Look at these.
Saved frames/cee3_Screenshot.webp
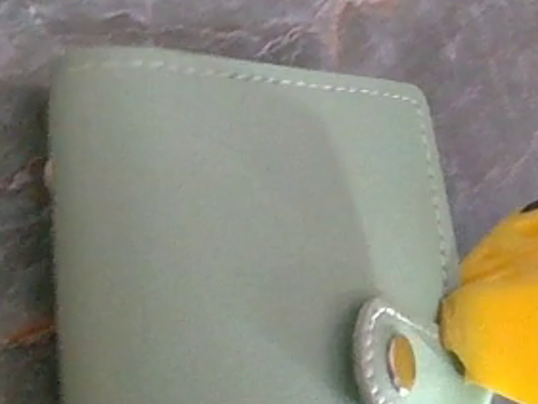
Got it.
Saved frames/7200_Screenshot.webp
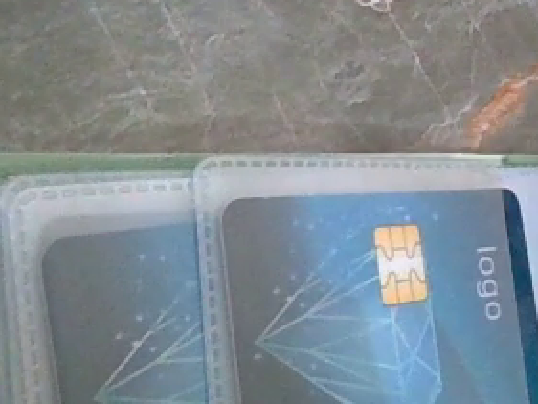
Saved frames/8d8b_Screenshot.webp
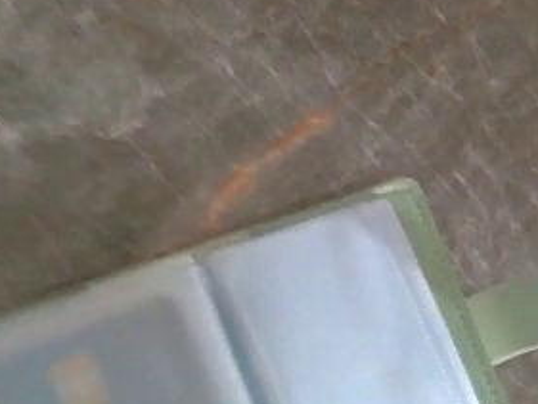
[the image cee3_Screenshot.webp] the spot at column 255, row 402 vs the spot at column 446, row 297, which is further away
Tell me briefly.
The spot at column 446, row 297 is farther.
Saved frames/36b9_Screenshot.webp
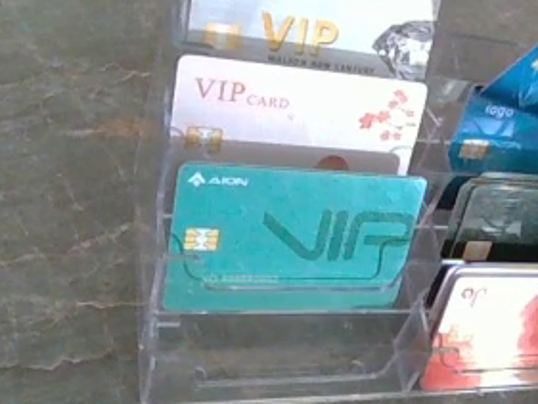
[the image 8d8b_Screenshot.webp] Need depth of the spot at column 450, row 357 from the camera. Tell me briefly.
The spot at column 450, row 357 sits about 20.9 cm away.
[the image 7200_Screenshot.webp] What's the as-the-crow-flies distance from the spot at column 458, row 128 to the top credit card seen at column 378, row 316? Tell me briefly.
They're about 4.9 cm apart.
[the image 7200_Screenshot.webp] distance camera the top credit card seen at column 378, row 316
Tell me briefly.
Somewhere near 10.3 cm.
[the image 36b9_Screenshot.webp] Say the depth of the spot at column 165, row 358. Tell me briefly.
Depth: 27.4 cm.
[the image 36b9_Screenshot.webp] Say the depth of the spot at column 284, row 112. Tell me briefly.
The depth is 25.0 cm.
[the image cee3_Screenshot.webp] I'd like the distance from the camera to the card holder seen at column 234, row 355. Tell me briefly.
I'd estimate 10.9 cm.
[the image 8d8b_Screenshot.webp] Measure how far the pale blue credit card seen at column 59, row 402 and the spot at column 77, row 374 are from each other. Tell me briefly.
About 0.7 cm.
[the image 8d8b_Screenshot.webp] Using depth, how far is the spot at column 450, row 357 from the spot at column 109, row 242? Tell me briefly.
Close to 9.8 cm.
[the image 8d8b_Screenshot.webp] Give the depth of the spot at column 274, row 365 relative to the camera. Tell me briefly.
About 18.6 cm.
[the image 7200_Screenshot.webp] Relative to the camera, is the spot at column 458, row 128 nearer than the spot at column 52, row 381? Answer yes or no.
No.
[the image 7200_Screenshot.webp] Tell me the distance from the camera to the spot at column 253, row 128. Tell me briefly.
Close to 11.6 cm.
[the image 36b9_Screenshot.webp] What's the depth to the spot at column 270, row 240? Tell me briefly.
Depth: 25.8 cm.
